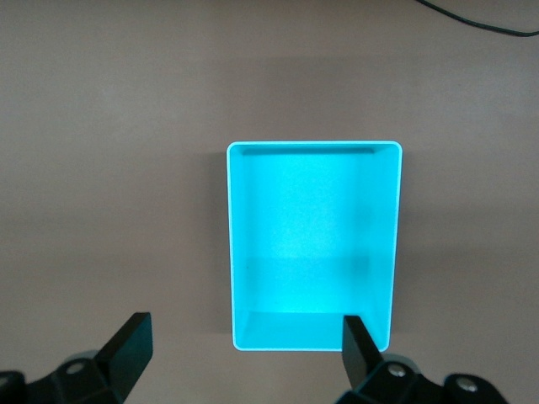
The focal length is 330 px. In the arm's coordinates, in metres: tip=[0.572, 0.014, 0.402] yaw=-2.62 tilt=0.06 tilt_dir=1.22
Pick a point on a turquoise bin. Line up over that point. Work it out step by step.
Turquoise bin: pixel (313, 205)
Going straight down, the gripper lands at: (273, 202)
Error right in the image ≈ 0.069 m
Error up in the image ≈ -0.007 m
Image right, in the arm's axes = (cos(yaw), sin(yaw)) = (cos(-2.62), sin(-2.62)) = (-0.867, -0.498)
Image up, in the arm's axes = (-sin(yaw), cos(yaw)) = (0.498, -0.867)
Move = error right × image right + error up × image up = 0.069 × (-0.867, -0.498) + (-0.007) × (0.498, -0.867) = (-0.063, -0.028) m
New position = tip + move = (0.572, 0.014) + (-0.063, -0.028) = (0.509, -0.014) m
Distance to move = √((-0.063)² + (-0.028)²) = 0.069 m
Lined up to begin with (within 0.02 m)? 0.069 ≥ 0.02, so no
